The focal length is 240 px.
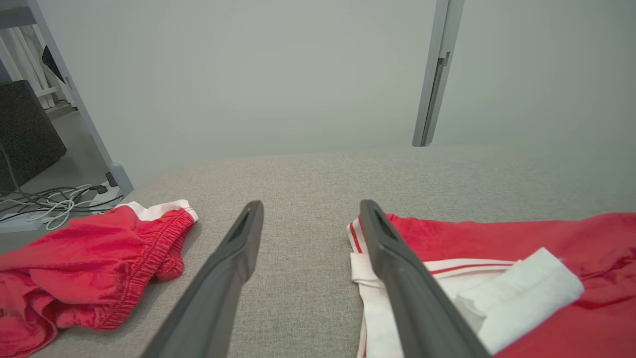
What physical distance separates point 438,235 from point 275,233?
0.550 ft

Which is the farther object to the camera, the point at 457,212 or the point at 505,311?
the point at 457,212

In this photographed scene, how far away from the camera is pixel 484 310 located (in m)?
0.153

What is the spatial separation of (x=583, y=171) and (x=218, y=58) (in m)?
0.780

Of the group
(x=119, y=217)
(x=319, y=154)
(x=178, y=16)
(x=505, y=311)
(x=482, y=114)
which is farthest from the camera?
(x=482, y=114)

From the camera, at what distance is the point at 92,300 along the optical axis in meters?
0.166

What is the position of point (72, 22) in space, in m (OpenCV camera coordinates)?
(-0.601, -0.413, 0.549)

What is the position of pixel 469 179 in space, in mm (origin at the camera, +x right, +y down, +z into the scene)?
(216, -15, 341)

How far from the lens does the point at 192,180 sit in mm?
400

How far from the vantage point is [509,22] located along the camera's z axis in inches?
22.86

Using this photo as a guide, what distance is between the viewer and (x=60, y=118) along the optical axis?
2.335 m

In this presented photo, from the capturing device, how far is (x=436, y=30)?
0.592m

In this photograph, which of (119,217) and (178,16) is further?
(178,16)

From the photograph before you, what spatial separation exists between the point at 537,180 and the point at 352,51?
1.620 feet

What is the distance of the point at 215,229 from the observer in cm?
28.3

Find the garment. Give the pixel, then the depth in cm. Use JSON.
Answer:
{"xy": [546, 239], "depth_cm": 21.8}

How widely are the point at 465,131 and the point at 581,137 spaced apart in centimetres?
41.2

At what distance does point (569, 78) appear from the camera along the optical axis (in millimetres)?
652
